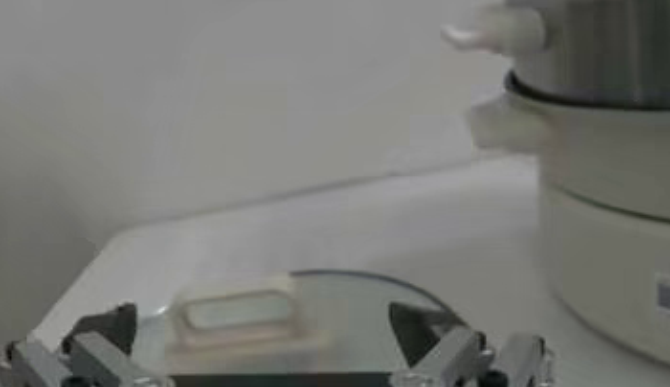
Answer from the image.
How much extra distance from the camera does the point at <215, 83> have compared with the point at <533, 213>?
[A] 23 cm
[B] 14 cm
[B] 14 cm

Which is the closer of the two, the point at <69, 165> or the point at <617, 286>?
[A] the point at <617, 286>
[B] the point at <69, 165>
[A] the point at <617, 286>

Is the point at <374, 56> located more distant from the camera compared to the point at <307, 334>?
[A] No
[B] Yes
[B] Yes

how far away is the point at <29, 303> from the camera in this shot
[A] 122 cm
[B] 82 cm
[B] 82 cm

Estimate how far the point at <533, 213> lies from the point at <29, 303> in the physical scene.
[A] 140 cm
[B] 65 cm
[B] 65 cm

